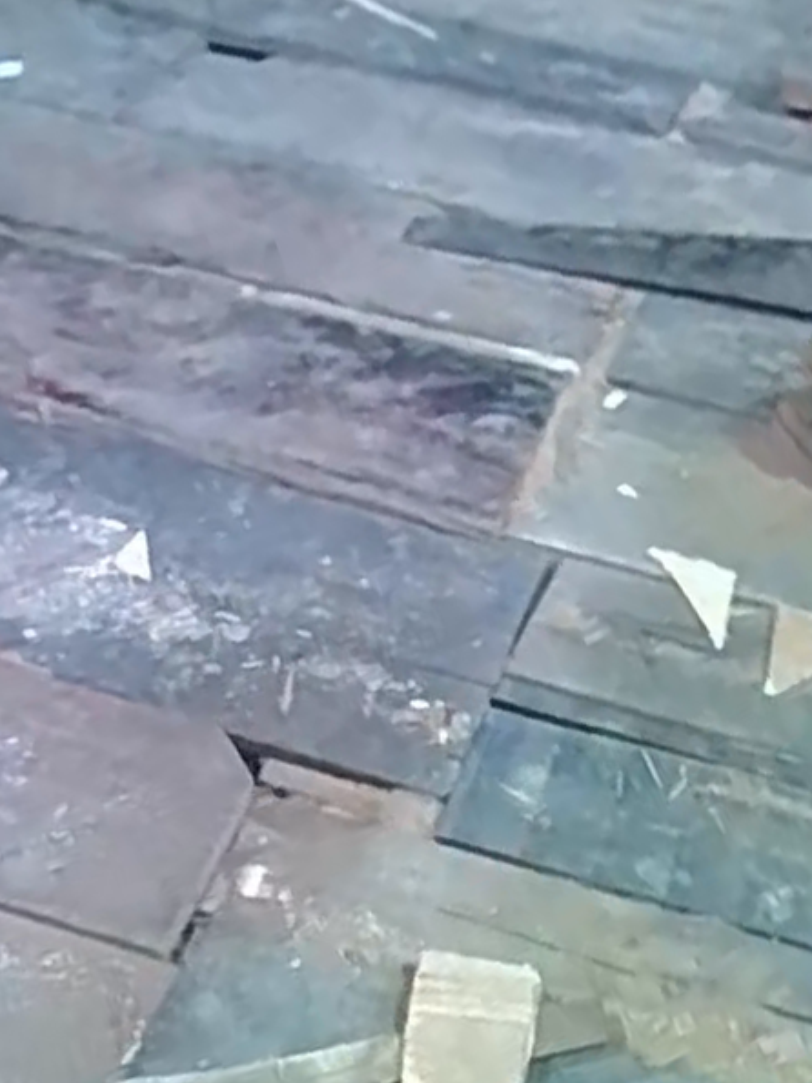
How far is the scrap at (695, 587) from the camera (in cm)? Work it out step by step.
Endpoints: (652, 547), (724, 648)
Physical size ≈ 7.9 cm
Apparent size = √((724 - 652)² + (648 - 547)²) = 124 px
Focal length ≈ 1280 px
Depth = focal length · physical size / apparent size = 1280 · 7.9 / 124 = 81.5 cm
